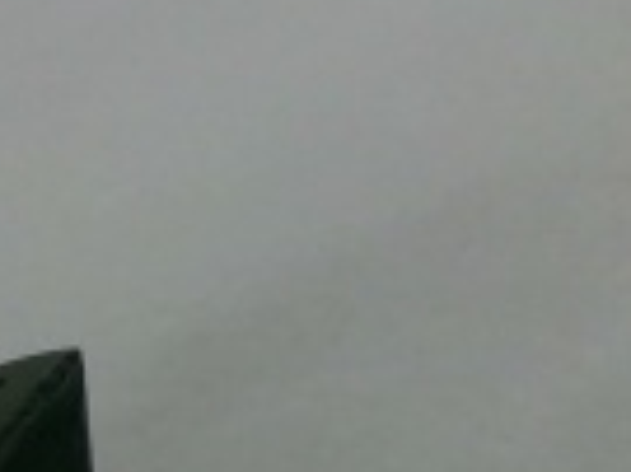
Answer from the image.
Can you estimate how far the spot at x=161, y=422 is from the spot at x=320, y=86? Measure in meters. 0.076 metres.
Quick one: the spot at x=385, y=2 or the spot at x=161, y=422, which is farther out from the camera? The spot at x=385, y=2.
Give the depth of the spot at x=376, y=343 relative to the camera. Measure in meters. 0.174 metres.
